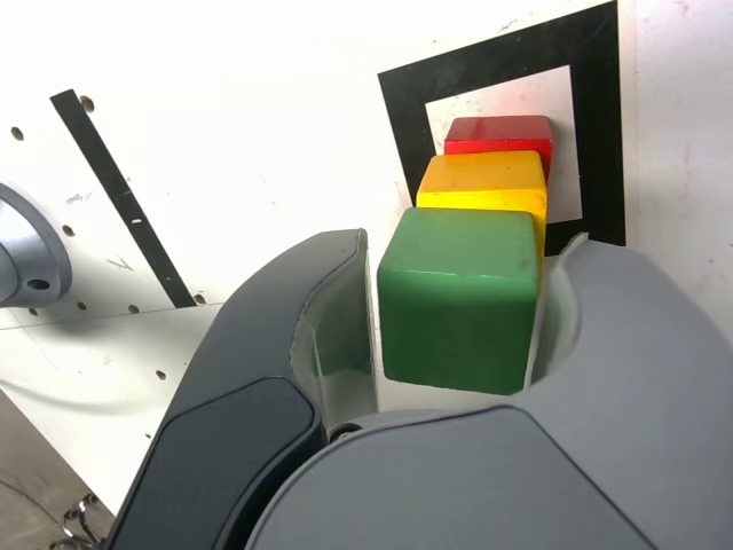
[request] The spot at [125, 455] and the green cube near [459, 300]: distance?
Options: 47.8cm | 432.7cm | 99.7cm | 207.7cm
[reply] 47.8cm
[request] For this photo, is the spot at [92, 319] or the green cube near [459, 300] closer to the camera?
Options: the green cube near [459, 300] | the spot at [92, 319]
[reply] the green cube near [459, 300]
[request] Which of these is closer to the viewer: the spot at [159, 180] or the spot at [362, 150]?
Options: the spot at [362, 150] | the spot at [159, 180]
[reply] the spot at [362, 150]
[request] the camera and the spot at [165, 370] less than 50cm apart?
Options: No | Yes
[reply] Yes
[request] Can you tell how far the spot at [553, 38] is from the camera?
Options: 5.6cm | 17.9cm | 10.0cm | 32.0cm
[reply] 17.9cm
[request] Which has more distance from the camera: the spot at [125, 455] or the spot at [207, 68]?
Options: the spot at [207, 68] | the spot at [125, 455]
[reply] the spot at [125, 455]
